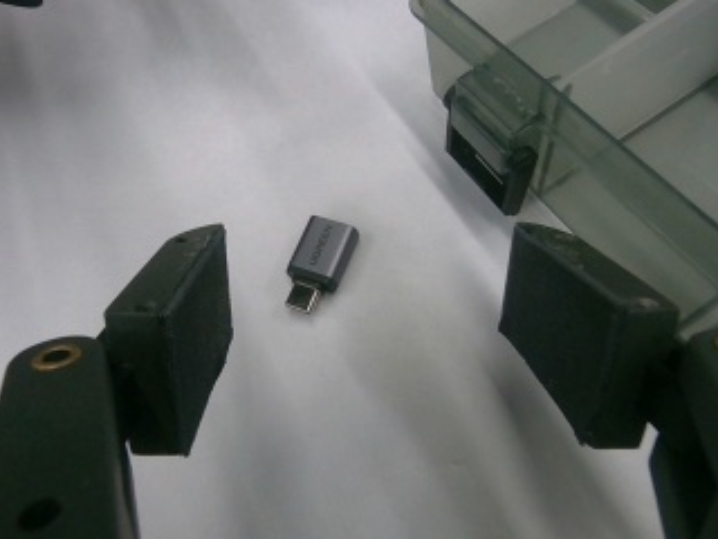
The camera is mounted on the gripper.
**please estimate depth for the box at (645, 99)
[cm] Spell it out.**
twelve centimetres

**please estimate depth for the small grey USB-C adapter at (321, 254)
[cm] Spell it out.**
thirteen centimetres

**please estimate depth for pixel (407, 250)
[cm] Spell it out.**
thirteen centimetres

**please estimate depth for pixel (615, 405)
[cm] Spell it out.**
seven centimetres

